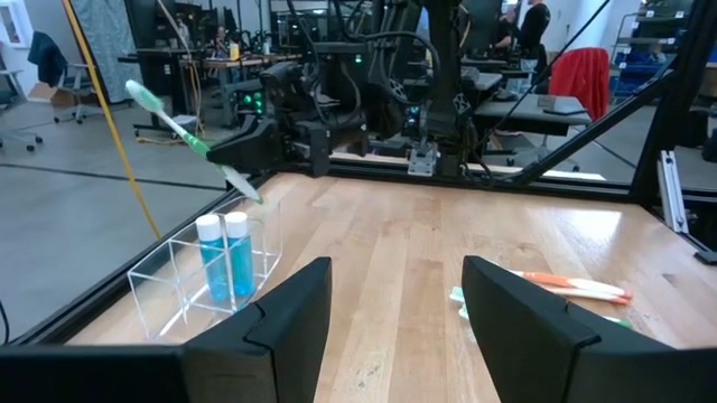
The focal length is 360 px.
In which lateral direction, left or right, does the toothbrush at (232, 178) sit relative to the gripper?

Left

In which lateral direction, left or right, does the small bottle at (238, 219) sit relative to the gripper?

Left

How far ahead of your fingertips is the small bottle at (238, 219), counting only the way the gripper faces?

24.0 centimetres

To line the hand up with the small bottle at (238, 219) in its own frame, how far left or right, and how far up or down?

13.5 centimetres to the left, 8.3 centimetres down

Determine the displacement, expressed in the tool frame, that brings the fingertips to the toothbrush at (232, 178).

14.7 centimetres to the left, 4.9 centimetres down, 27.1 centimetres forward

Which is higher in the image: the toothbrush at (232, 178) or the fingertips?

The toothbrush at (232, 178)

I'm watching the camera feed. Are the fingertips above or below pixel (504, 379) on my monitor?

Above

